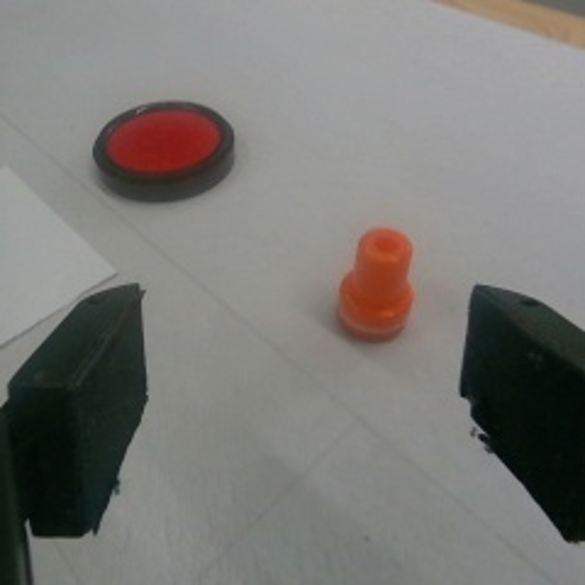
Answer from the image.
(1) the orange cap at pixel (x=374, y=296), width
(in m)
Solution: 0.023 m
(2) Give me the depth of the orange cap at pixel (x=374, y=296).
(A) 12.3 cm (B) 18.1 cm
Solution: (B)
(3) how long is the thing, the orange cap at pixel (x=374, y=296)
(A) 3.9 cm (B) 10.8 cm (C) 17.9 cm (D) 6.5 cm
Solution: (A)
